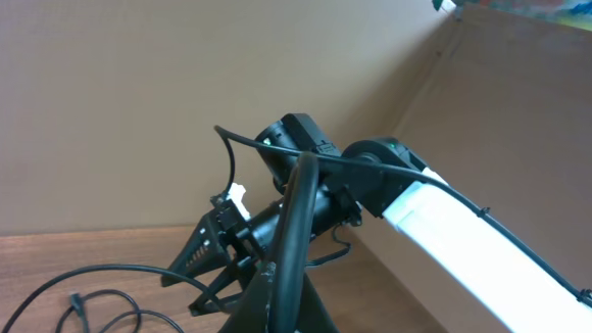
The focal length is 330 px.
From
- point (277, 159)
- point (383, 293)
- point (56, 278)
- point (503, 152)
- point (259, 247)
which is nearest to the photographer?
point (259, 247)

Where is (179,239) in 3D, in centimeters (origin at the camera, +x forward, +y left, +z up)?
(75.4, 27.0, -16.8)

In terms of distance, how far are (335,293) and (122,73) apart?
0.686 metres

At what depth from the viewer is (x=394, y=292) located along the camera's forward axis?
96.4 centimetres

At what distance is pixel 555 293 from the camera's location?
0.882ft

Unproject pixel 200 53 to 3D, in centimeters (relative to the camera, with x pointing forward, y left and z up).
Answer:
(58.3, 17.1, 20.2)

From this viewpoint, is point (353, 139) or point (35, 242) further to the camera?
point (353, 139)

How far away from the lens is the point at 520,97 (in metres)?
0.830

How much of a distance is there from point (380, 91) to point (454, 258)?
2.359ft

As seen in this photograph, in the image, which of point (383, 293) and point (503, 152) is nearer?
point (503, 152)

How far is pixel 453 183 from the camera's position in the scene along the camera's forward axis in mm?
933

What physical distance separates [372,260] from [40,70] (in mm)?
956

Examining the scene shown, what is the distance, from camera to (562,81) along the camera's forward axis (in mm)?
771

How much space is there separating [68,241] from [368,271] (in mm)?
773

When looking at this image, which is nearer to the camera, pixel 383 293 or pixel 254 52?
pixel 254 52

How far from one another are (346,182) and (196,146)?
464 millimetres

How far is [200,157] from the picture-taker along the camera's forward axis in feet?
2.363

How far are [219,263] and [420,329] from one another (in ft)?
2.509

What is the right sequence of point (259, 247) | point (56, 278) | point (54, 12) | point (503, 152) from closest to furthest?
point (259, 247) < point (54, 12) < point (56, 278) < point (503, 152)

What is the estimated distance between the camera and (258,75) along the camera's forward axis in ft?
2.234

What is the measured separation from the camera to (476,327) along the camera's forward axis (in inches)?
34.37

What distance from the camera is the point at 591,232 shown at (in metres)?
0.724

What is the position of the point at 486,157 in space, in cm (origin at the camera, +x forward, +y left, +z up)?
(87.8, -49.7, 2.3)
